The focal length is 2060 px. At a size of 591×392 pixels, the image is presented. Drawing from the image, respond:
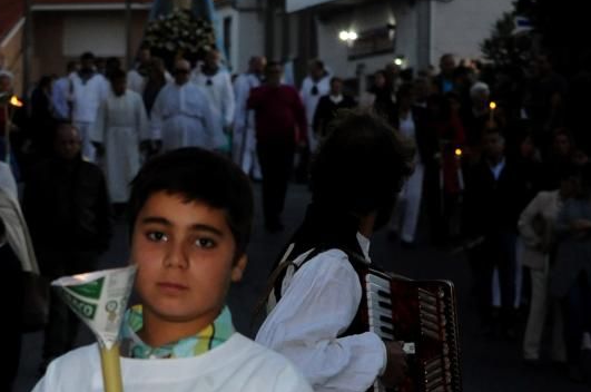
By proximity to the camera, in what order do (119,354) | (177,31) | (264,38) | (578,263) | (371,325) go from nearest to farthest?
(119,354) → (371,325) → (578,263) → (177,31) → (264,38)

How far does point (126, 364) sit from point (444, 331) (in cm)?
239

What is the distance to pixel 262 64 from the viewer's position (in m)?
29.0

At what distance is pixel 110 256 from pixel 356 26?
3699cm

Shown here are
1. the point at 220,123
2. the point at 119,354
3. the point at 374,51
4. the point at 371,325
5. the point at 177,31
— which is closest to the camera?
the point at 119,354

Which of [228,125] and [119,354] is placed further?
[228,125]

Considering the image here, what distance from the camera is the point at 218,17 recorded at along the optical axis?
73831 mm

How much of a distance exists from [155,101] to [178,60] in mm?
625

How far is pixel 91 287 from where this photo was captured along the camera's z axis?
11.1ft

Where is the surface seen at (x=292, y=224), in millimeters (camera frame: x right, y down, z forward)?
(-41, 350, 25450)

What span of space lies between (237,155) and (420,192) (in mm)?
6581

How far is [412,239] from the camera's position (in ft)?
76.9

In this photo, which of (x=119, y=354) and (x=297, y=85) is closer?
(x=119, y=354)

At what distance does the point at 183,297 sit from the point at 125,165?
21805 mm

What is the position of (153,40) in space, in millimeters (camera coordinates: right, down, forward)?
(-2219, -2419, 32156)

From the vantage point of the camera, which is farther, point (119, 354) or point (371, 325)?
point (371, 325)

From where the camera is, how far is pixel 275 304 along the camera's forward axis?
5782mm

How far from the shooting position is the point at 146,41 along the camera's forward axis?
32.0 meters

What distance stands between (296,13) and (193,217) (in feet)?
199

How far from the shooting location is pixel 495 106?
24716mm

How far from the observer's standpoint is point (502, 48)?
38959mm

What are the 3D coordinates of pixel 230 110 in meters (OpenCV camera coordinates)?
(-0.81, -1.07, 25.87)

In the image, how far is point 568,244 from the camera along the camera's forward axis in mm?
17731
